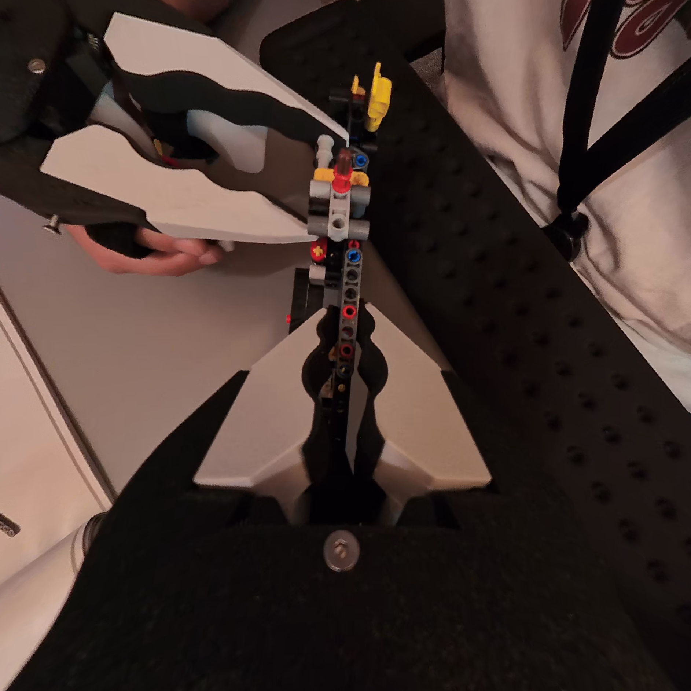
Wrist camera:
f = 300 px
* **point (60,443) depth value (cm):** 20.3
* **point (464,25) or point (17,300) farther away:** point (17,300)
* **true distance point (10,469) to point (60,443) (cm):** 3.6
